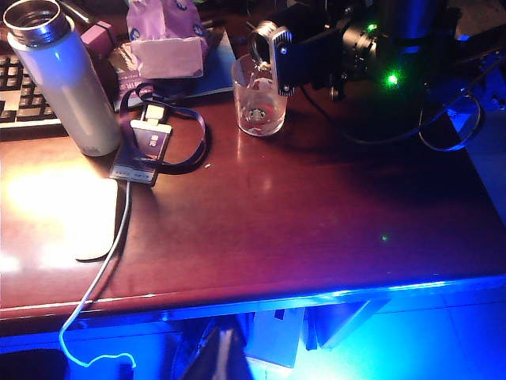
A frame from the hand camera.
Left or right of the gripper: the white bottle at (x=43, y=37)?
left
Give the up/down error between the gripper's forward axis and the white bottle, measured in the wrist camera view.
4.0 cm up
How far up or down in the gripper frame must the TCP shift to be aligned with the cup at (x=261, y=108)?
5.9 cm down
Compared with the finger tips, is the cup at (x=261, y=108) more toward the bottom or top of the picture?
top
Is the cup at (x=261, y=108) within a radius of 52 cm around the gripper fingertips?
yep
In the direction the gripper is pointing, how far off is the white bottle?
31.8 cm
